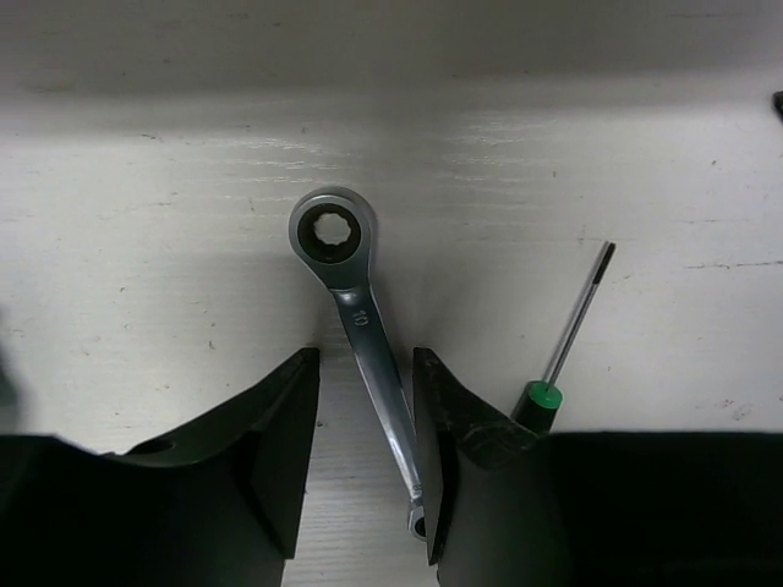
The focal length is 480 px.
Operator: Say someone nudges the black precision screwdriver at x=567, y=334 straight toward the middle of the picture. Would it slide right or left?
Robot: left
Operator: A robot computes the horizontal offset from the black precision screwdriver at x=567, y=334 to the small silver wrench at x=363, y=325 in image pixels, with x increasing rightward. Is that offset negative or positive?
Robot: negative
